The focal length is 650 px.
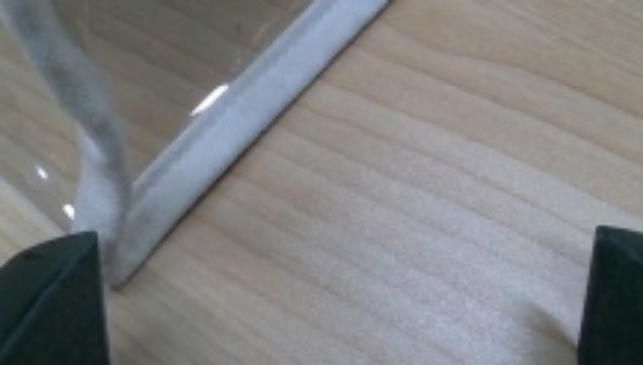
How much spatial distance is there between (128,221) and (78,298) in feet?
0.161

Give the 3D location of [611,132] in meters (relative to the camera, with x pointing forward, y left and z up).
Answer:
(0.150, -0.066, 0.011)

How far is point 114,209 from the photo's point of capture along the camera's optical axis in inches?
4.81

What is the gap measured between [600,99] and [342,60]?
61mm

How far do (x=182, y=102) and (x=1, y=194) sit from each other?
0.044 m

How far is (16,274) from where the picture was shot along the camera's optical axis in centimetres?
7.7

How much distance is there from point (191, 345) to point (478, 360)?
0.054 m

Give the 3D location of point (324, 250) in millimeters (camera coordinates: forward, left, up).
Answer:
(131, 0, -14)

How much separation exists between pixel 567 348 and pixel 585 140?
0.164 feet

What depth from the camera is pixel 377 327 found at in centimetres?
12.2

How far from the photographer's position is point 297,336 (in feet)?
0.395

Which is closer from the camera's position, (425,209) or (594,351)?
(594,351)

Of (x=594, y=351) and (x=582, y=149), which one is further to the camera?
(x=582, y=149)

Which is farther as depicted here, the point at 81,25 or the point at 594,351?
the point at 81,25

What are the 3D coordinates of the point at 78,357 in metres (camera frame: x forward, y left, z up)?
(0.081, 0.031, -0.023)

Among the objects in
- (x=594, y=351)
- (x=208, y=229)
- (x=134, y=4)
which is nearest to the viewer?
(x=594, y=351)

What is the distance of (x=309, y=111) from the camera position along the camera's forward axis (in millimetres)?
150

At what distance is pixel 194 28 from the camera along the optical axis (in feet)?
0.530

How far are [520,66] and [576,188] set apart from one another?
0.115ft

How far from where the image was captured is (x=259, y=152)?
0.469 ft

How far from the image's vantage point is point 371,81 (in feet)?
0.510

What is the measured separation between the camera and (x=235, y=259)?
129mm

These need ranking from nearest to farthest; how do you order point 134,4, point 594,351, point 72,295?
point 72,295
point 594,351
point 134,4
